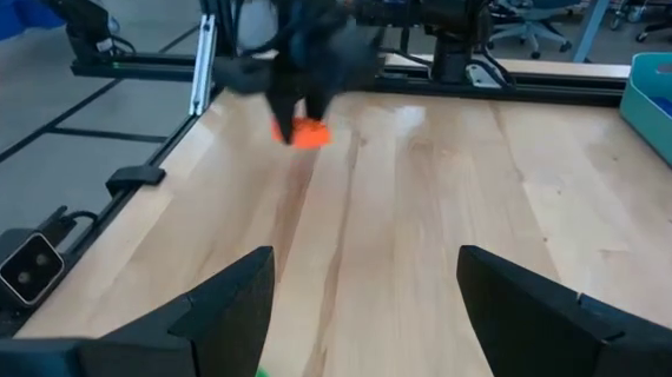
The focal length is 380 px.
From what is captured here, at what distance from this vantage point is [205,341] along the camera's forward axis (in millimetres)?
60

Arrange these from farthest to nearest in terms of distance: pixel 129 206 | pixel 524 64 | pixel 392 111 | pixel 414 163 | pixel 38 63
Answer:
pixel 38 63, pixel 524 64, pixel 392 111, pixel 414 163, pixel 129 206

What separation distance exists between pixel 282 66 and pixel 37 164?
2277mm

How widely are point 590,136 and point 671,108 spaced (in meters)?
0.12

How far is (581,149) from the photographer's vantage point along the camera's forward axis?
0.47 metres

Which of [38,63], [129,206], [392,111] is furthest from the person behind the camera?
[38,63]

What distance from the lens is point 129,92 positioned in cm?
272.9

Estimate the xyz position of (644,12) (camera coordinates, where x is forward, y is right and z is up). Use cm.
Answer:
(328.5, 262.8, 150.2)

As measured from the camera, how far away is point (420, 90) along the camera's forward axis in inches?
22.97

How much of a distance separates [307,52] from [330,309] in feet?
0.74

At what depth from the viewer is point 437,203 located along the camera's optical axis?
0.39 meters

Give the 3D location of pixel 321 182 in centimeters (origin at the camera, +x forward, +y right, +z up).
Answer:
(41.9, -1.6, 0.7)

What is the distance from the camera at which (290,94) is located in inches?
14.49

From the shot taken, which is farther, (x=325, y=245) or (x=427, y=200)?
(x=427, y=200)

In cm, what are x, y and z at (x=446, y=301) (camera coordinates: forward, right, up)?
(30.0, 8.7, -8.9)

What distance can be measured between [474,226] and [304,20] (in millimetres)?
246

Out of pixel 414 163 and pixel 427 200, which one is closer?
pixel 427 200

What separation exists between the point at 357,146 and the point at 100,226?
0.29 meters

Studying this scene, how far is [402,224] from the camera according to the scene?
36.6 cm

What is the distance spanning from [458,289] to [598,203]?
0.20m

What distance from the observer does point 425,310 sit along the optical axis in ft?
0.96

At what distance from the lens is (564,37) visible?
310.1 cm
